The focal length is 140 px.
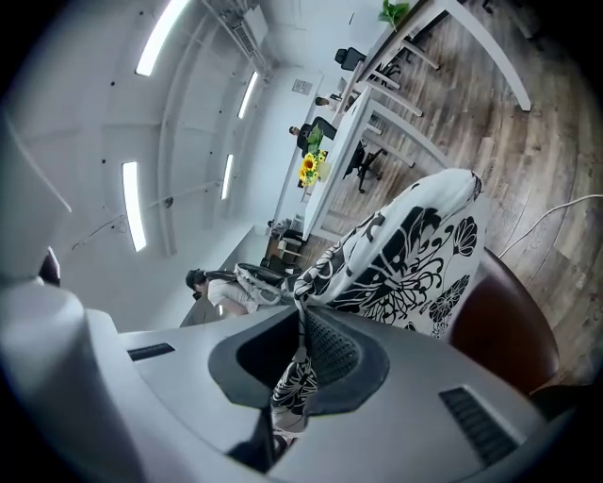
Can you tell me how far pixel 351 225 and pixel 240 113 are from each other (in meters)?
3.548

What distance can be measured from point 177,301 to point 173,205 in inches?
81.87

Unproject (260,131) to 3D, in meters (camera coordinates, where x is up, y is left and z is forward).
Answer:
(3.389, 1.385, 3.887)

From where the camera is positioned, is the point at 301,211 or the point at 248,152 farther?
the point at 301,211

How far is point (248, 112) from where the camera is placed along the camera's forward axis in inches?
130.92

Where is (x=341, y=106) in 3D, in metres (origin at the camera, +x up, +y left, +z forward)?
(1.974, -0.571, 1.671)

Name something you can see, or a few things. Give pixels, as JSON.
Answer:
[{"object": "cushion", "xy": [415, 255]}, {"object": "seat", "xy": [500, 330]}]

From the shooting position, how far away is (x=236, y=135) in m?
3.525

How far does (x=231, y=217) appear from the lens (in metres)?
5.208

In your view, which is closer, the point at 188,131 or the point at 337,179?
the point at 337,179

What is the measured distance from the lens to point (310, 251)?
4.098 metres

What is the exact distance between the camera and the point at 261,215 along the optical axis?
17.516 ft

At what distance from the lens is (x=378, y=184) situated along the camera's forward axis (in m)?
1.607

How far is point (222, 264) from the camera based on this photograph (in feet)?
11.175

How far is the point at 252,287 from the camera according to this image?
1025 millimetres

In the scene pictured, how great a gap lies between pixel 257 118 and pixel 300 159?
196.0 centimetres

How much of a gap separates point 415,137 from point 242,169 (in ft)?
16.688

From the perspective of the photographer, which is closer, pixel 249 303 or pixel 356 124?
pixel 356 124
